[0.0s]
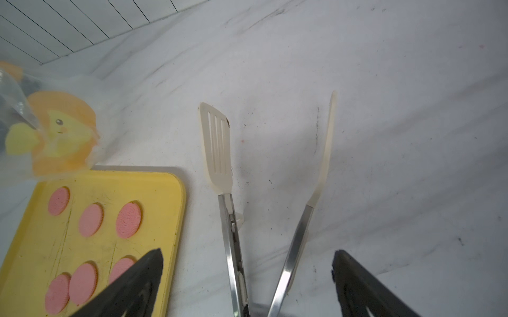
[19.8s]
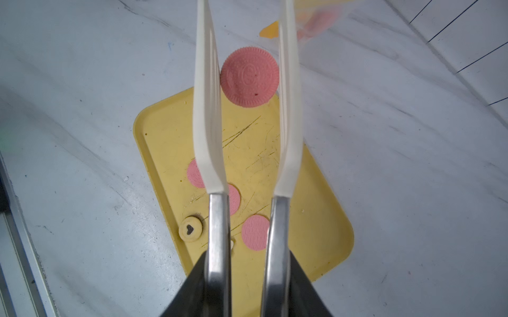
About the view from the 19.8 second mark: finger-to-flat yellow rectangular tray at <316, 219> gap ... 7.5 inches
